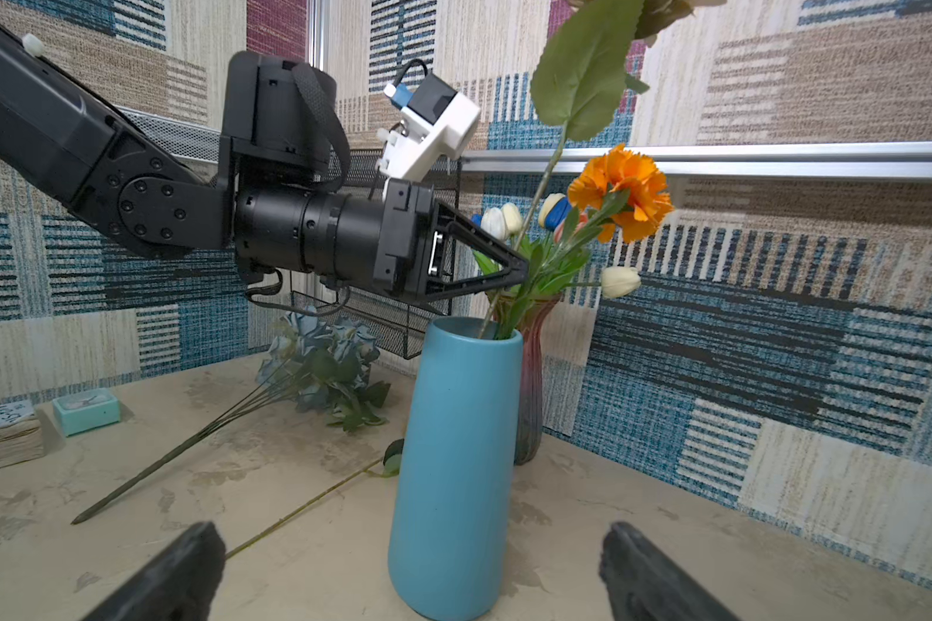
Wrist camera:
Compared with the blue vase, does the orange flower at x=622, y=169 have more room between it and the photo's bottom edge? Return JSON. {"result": "yes"}
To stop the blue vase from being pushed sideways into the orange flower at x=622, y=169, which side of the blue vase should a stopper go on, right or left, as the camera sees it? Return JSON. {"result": "right"}
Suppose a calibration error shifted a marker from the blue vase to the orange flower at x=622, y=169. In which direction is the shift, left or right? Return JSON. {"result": "right"}
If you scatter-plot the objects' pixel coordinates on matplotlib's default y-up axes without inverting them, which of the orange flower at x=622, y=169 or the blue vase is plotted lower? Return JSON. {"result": "the orange flower"}
